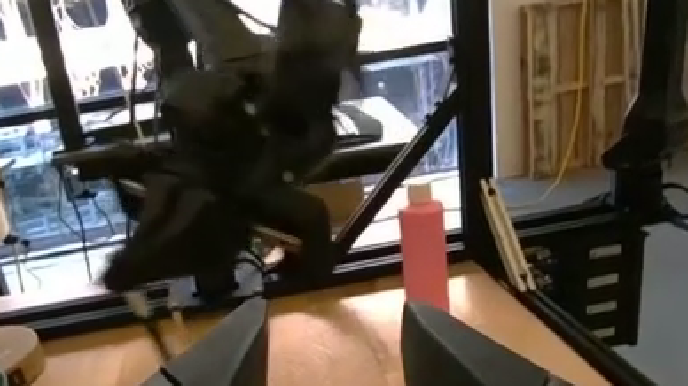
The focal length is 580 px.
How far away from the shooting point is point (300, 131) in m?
0.40

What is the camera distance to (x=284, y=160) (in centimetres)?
38.3

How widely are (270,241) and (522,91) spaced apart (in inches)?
134.65

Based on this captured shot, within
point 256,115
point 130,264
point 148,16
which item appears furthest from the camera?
point 148,16

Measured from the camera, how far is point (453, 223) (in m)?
0.82

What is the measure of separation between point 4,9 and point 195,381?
133.34 inches

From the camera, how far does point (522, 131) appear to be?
3615 millimetres

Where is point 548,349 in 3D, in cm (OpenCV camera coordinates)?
(20.4, 15.9, 59.4)

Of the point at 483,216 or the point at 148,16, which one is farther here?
the point at 483,216

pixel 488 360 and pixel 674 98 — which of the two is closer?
pixel 488 360

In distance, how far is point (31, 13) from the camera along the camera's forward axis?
1076 mm

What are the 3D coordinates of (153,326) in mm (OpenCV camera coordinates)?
(-245, 172, 707)

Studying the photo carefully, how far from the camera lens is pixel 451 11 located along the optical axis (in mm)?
707

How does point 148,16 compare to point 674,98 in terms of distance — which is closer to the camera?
point 148,16

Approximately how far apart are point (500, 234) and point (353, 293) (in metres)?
0.20

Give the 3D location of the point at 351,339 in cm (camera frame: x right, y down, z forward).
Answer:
(0.7, 16.4, 64.0)

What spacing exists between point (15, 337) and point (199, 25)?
0.44m

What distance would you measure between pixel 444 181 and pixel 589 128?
318.9 centimetres

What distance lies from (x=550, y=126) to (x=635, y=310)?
2.93 metres

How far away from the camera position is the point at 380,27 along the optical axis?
3.55 meters

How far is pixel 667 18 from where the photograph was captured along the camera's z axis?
0.74m

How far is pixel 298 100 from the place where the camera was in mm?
384

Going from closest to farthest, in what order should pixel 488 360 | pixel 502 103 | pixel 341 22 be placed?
1. pixel 488 360
2. pixel 341 22
3. pixel 502 103
